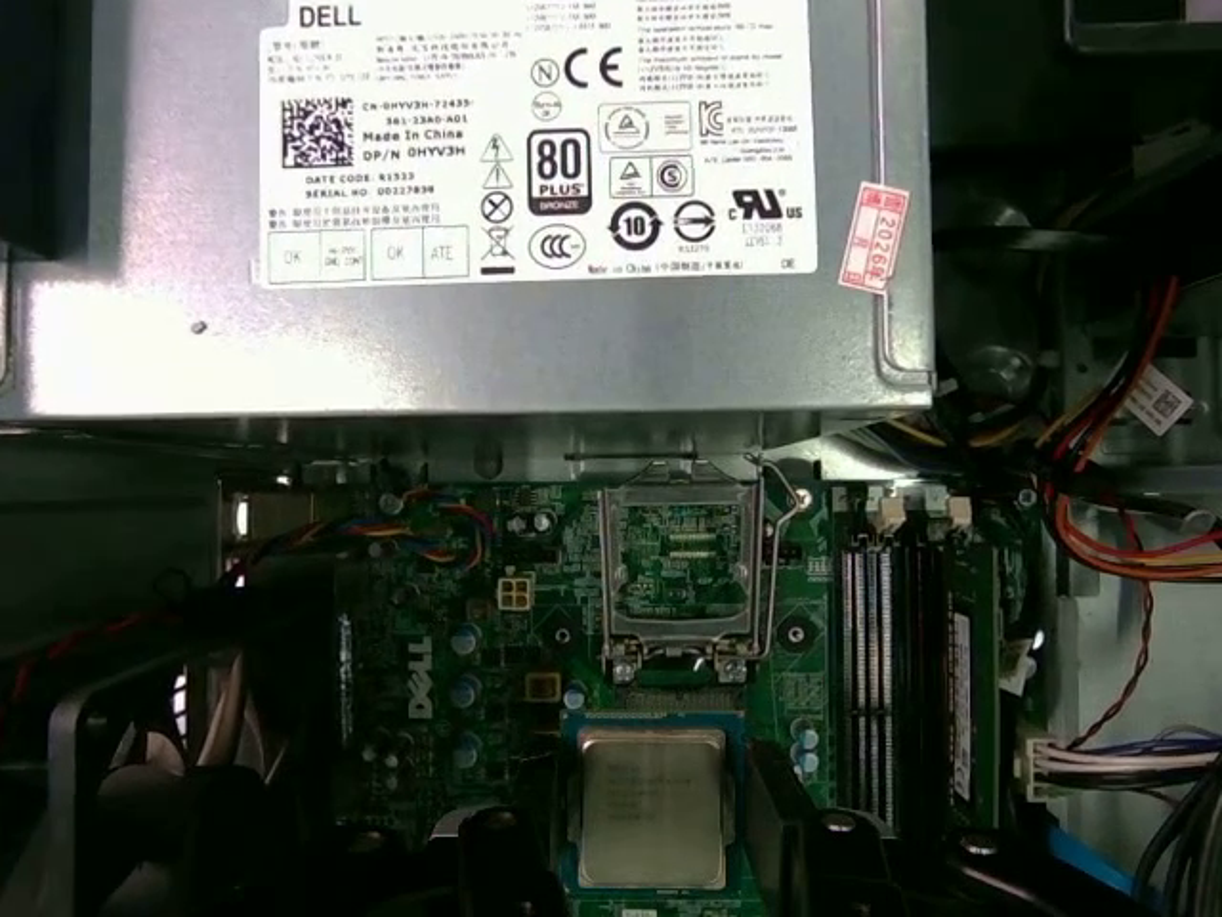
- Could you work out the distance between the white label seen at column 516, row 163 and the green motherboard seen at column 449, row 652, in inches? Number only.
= 7.0
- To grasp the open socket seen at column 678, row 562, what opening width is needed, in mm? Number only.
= 49
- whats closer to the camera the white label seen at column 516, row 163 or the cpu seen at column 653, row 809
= white label
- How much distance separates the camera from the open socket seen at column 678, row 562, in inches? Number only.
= 9.6
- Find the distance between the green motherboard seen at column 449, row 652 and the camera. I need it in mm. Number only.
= 244
